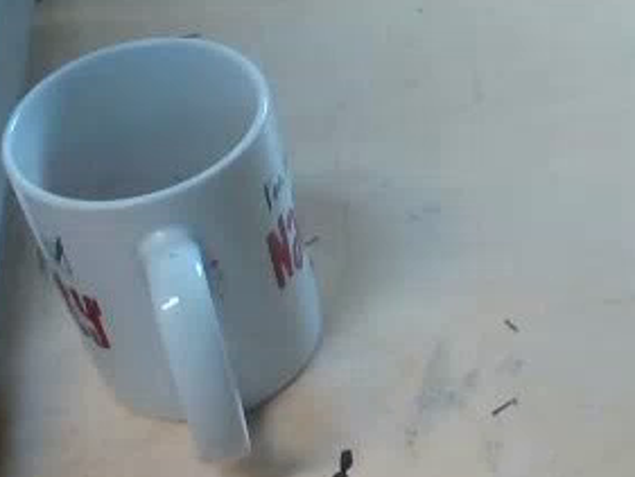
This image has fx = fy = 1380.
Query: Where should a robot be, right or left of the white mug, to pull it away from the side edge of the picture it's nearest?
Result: right
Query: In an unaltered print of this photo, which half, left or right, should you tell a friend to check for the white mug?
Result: left
